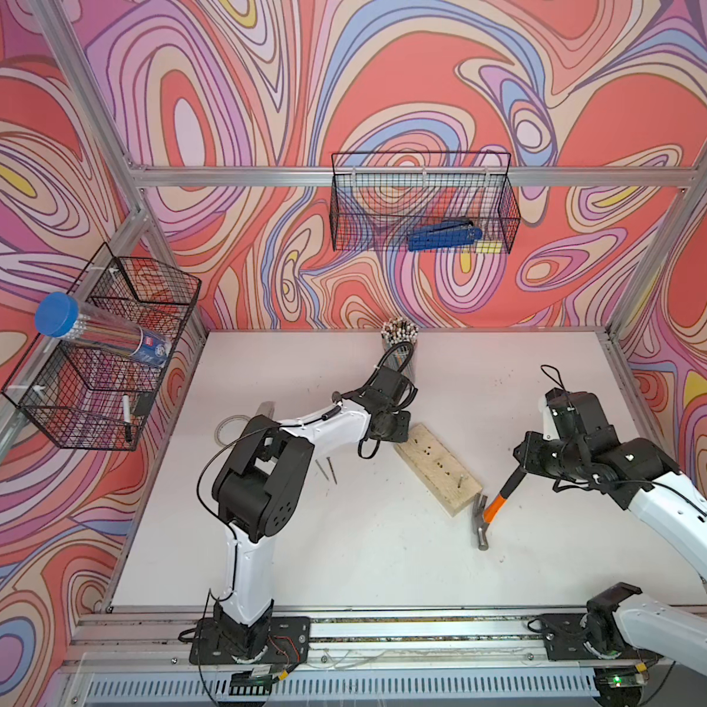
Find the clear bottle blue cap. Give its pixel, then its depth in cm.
(59, 314), 63.0 cm
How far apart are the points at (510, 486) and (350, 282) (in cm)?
65.8
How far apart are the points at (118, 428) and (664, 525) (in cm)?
81.0
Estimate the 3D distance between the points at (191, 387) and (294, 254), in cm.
43.4
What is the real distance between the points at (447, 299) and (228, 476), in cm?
81.5
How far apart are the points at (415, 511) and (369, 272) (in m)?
0.605
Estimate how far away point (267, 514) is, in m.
0.512
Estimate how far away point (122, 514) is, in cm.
90.5
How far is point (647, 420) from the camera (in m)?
1.096
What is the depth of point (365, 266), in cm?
111.3
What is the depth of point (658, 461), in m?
0.532
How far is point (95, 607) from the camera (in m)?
0.814
